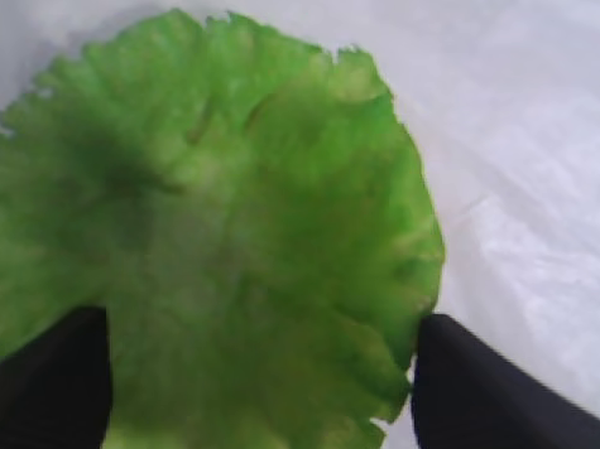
<question>Which is the more faraway one, the spot at 469,375 or the spot at 123,129? Use a full sentence.</question>
<answer>Measured from the camera, the farther of the spot at 469,375 and the spot at 123,129 is the spot at 123,129.</answer>
<question>Which is the more faraway one, the spot at 86,119 or the spot at 521,309? Use a full sentence.</question>
<answer>Measured from the camera, the farther of the spot at 86,119 and the spot at 521,309 is the spot at 521,309.</answer>
<question>Are the camera and the spot at 283,261 separated by more than 0.25m?</question>
<answer>no</answer>
<question>Judge whether the spot at 173,439 lies more than 0.09m away from the camera.</question>
<answer>yes</answer>
<question>Can you tell how far the spot at 259,377 is from the camera? Answer in meters. Use a full sentence.</question>
<answer>Relative to the camera, the spot at 259,377 sits at a depth of 0.142m.</answer>
